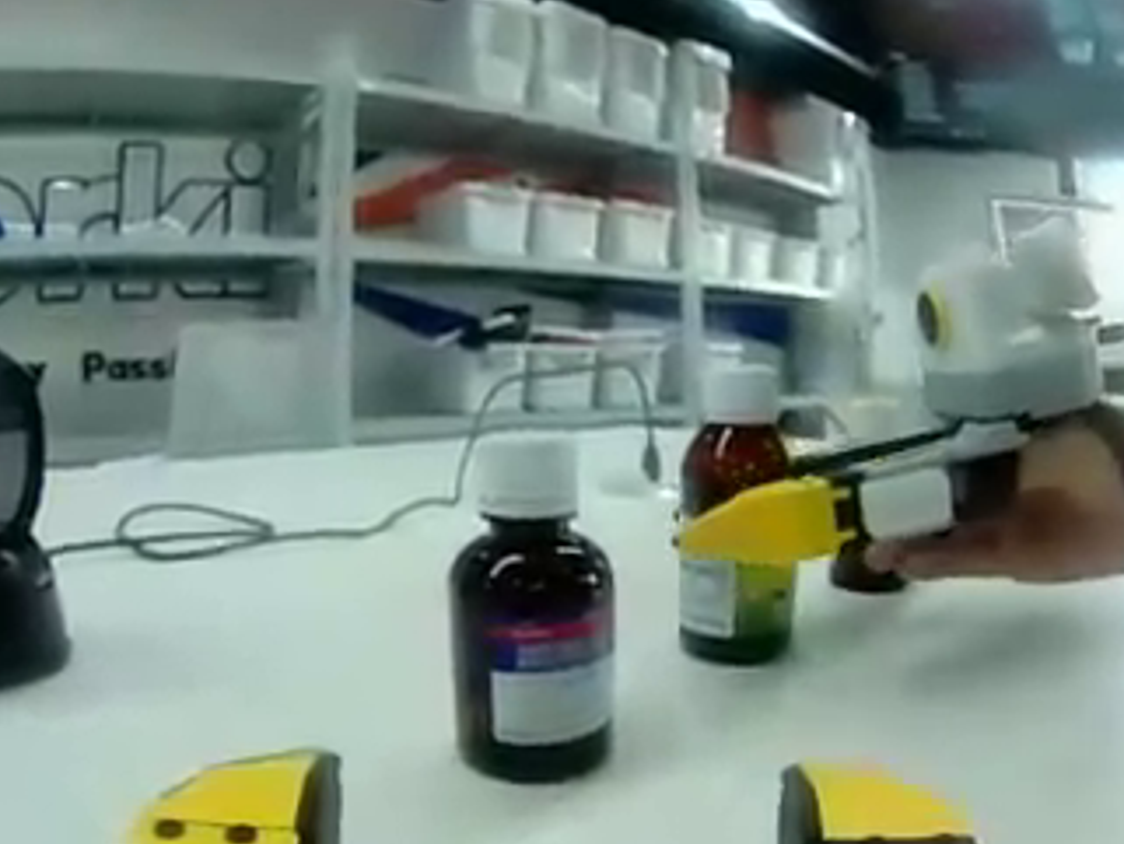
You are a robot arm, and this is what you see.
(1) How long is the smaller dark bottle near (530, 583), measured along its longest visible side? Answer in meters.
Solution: About 0.107 meters.
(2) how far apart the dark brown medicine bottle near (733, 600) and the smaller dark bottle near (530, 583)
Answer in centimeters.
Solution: My estimate is 11.5 centimeters.
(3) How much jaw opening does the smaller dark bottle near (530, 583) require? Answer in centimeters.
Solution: 4.7 centimeters, roughly.
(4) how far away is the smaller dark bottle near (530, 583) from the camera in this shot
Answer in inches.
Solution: Maybe 8.4 inches.
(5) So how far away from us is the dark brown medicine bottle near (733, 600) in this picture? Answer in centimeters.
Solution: Approximately 29.2 centimeters.
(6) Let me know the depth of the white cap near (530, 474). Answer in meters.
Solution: Looks like 0.221 meters.
